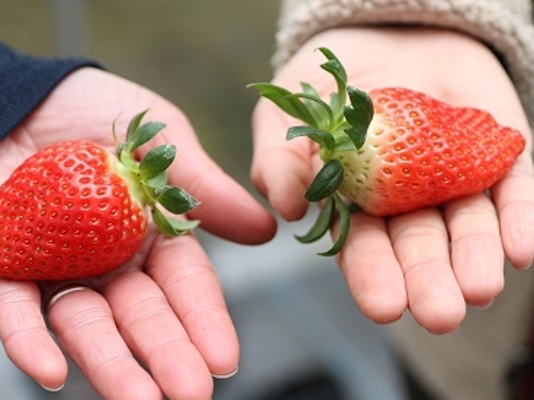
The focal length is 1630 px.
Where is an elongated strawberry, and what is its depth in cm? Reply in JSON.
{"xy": [391, 150], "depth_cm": 50.1}
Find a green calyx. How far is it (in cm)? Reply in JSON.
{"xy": [330, 139], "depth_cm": 50.3}
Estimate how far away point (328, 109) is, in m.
0.51
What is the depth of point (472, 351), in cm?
62.9
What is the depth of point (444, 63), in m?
0.55
